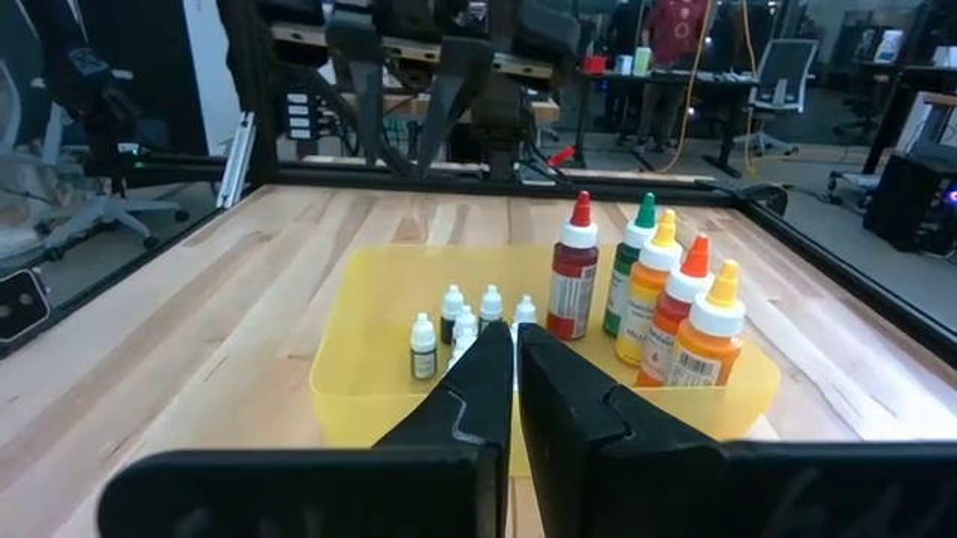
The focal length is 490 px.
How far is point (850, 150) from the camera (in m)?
4.480
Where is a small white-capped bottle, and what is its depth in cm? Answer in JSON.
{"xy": [423, 356], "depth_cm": 34.1}
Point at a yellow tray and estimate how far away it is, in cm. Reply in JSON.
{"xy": [407, 284], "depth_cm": 40.5}
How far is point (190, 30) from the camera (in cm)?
267.3
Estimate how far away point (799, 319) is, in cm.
45.1
